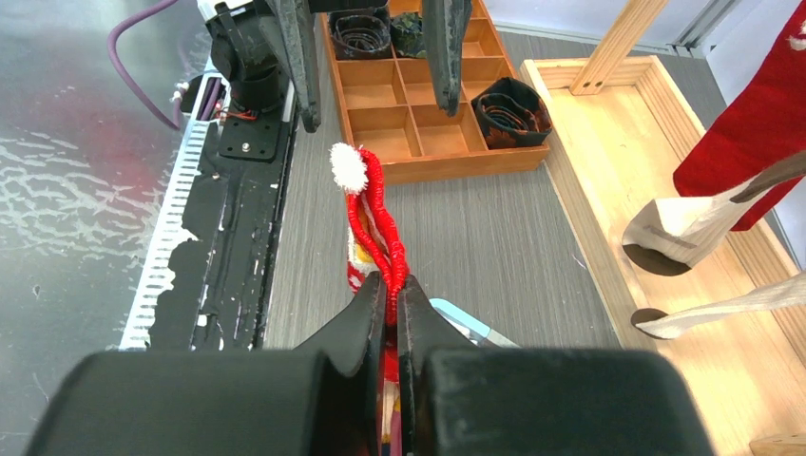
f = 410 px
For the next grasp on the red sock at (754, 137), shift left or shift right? Easy: right.
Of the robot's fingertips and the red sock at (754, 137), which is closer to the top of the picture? The red sock at (754, 137) is closer to the top edge than the robot's fingertips.
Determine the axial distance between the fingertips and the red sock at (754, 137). 0.187 m more.
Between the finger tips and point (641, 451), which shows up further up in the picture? The finger tips are further up in the picture.
